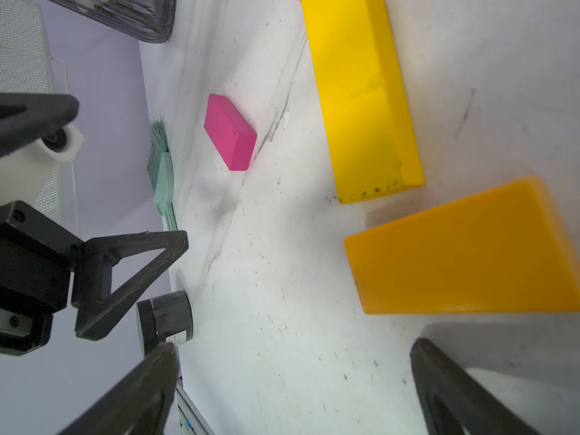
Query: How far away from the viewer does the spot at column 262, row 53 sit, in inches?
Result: 6.4 inches
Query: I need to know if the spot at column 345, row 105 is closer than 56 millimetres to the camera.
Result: no
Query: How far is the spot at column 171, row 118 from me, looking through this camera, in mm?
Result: 351 millimetres
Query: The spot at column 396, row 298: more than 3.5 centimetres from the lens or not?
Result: yes
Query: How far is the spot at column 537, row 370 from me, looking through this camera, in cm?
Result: 7.2 centimetres
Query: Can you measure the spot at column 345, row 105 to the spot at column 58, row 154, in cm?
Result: 20.3 centimetres
